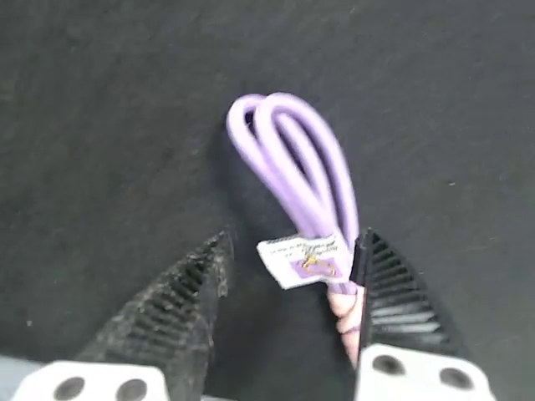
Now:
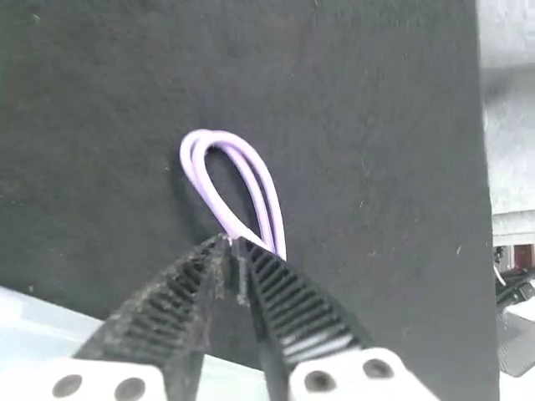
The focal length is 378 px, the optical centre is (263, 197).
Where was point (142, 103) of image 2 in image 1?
[167, 67]
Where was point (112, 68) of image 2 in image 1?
[124, 21]
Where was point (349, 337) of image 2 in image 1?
on the gripper
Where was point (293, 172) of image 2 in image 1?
[368, 148]
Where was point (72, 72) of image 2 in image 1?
[71, 30]
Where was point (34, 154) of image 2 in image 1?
[32, 144]
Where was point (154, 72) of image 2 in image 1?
[180, 23]
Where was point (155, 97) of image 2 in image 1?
[183, 58]
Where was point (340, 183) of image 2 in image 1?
[429, 159]
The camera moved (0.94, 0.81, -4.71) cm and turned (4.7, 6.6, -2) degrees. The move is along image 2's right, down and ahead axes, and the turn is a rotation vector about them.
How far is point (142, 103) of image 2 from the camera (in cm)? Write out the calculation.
In image 1: (167, 67)
Lens distortion: small
With the camera's turn undone = (167, 67) rotated by (-4.7, -6.6, 2) degrees = (126, 93)
Disparity in x = 126 - 142 = -16 px
Pixels from centre = 126 - 263 = -137 px
Depth = (focal length * move right - pixels from centre * move ahead) / disparity = (378 * 0.94 - (-137) * (-4.71)) / (-16) = (355.32 - 645.27) / (-16) = -289.95 / (-16) = 18.1 cm
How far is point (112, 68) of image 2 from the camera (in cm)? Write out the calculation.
In image 1: (124, 21)
Lens distortion: small
With the camera's turn undone = (124, 21) rotated by (-4.7, -6.6, 2) degrees = (84, 44)
Disparity in x = 84 - 112 = -28 px
Pixels from centre = 84 - 263 = -179 px
Depth = (focal length * move right - pixels from centre * move ahead) / disparity = (378 * 0.94 - (-179) * (-4.71)) / (-28) = (355.32 - 843.09) / (-28) = -487.77 / (-28) = 17.4 cm
